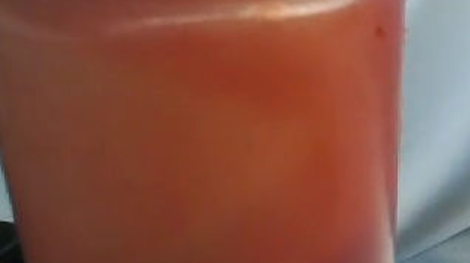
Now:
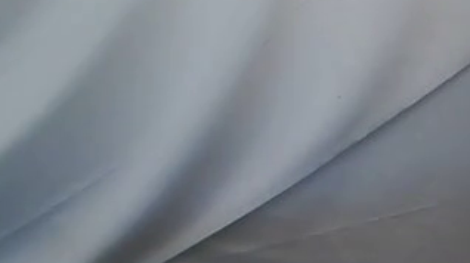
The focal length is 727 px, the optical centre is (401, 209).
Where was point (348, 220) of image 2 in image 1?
out of view
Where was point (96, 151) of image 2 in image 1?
[406, 114]
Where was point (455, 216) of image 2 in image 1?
out of view
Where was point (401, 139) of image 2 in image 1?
out of view
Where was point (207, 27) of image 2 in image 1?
out of view
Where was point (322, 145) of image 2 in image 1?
out of view
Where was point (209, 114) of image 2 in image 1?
out of view
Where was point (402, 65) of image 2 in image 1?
out of view
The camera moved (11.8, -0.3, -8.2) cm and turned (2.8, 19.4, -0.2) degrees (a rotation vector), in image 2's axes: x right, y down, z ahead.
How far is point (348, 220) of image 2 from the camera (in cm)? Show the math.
Same point in image 1: out of view, so can't triangulate
Estimated depth ≈ 126.2 cm
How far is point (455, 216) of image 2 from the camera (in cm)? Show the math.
Same point in image 1: out of view, so can't triangulate
Estimated depth ≈ 122.9 cm
